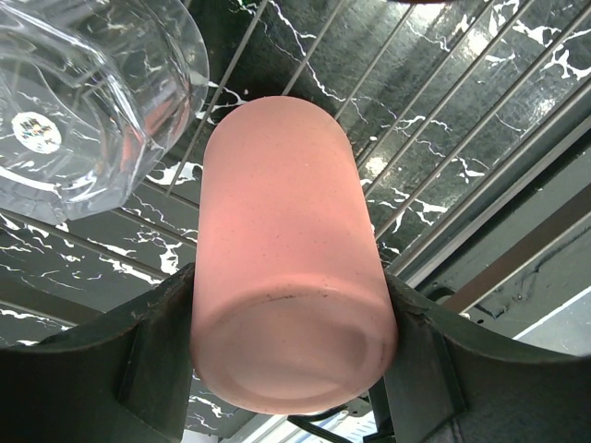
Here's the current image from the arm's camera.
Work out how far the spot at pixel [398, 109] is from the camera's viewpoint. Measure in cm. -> 22
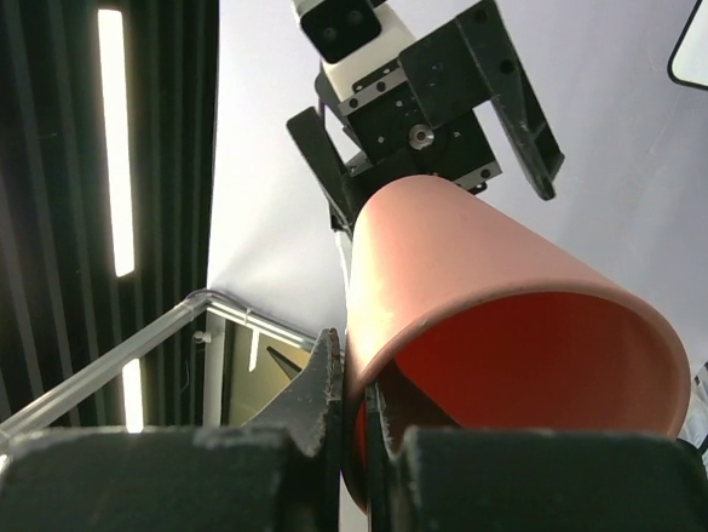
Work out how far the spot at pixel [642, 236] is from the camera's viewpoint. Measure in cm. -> 68
